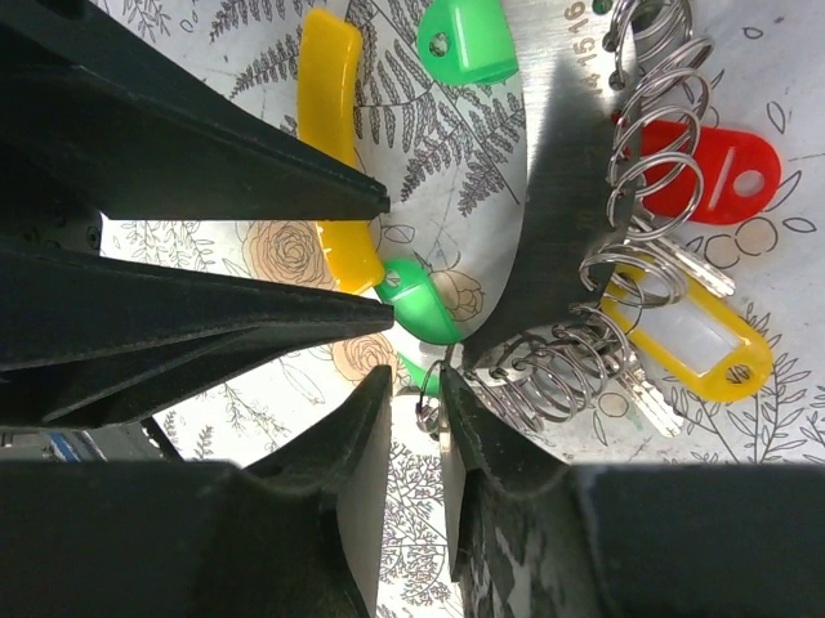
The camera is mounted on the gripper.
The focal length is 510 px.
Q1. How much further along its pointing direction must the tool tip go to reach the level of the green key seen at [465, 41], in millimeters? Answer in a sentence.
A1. Depth-wise, along the approach, the green key seen at [465, 41] lies in front of the fingers by 52 mm.

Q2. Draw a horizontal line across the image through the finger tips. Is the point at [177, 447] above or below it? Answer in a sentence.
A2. The point at [177, 447] appears below the finger tips in the image.

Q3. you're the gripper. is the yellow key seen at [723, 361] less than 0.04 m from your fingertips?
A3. No.

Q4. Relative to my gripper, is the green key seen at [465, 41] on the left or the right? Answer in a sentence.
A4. To grasp the green key seen at [465, 41], the jaws have to slide right.

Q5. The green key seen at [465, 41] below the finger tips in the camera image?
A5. No.

